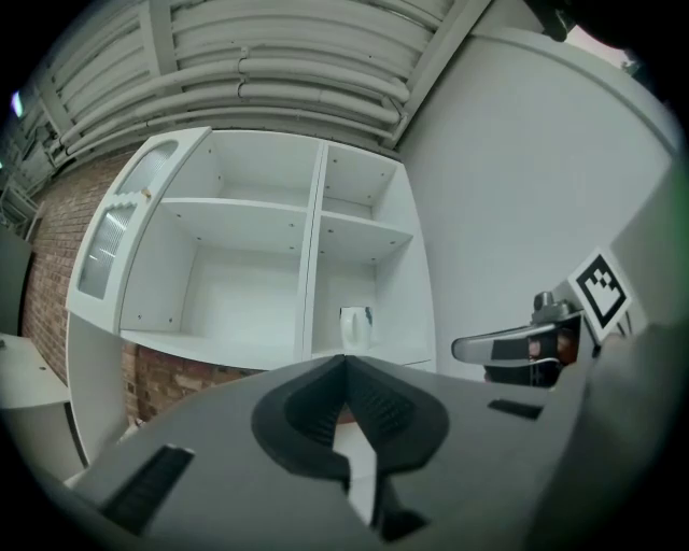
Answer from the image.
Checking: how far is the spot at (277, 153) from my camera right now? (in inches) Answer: 18.5 in from the camera.
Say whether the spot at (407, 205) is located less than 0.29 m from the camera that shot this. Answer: no
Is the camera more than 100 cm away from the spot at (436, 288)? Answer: no
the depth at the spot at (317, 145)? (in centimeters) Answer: About 45.5 cm.
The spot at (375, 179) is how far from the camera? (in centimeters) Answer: Estimated at 57.7 cm.
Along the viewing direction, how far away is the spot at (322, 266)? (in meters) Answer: Maybe 0.573 m.
